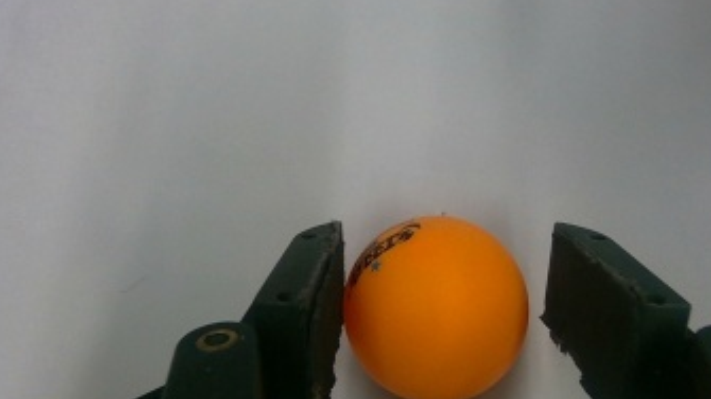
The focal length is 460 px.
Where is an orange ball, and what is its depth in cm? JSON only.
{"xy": [436, 306], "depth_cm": 7.4}
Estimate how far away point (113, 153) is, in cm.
13.6
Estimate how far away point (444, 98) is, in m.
0.14
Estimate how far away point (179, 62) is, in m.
0.14
